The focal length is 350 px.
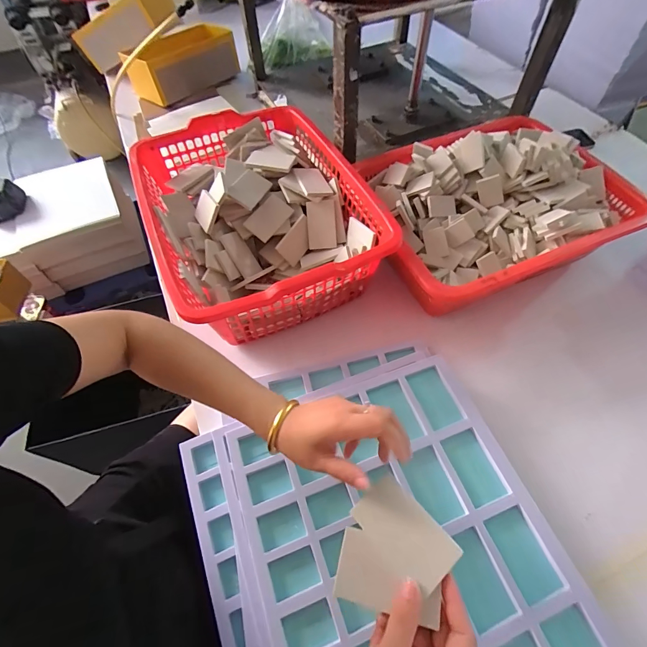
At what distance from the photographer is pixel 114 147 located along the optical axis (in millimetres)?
1845

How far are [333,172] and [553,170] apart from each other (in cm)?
38.6

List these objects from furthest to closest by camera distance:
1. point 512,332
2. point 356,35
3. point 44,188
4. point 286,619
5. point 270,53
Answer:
point 44,188
point 270,53
point 512,332
point 356,35
point 286,619

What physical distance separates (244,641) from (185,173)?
0.78m

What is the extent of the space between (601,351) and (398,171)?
488mm

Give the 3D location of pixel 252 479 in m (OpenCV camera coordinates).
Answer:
(-0.095, 0.210, 0.466)

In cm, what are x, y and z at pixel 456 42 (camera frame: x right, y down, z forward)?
(45.9, -96.4, 118.8)

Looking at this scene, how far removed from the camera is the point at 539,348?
0.61m

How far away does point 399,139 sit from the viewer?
819 mm

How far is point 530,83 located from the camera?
76.0cm

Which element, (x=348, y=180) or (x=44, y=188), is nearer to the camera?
(x=348, y=180)

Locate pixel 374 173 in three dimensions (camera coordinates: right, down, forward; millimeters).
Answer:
(107, -311, 720)

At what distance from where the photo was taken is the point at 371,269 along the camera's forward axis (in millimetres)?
596

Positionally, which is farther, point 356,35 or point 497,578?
point 356,35

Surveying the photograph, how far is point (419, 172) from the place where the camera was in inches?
26.14

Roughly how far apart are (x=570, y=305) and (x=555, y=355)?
109 mm

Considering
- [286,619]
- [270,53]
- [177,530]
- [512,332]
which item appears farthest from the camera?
[270,53]

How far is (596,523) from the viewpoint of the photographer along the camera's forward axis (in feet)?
1.52

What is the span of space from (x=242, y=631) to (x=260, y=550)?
0.09 metres

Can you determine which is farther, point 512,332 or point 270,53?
point 270,53

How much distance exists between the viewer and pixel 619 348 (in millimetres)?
589

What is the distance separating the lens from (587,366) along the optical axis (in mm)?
586

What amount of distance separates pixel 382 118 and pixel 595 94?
67.1cm
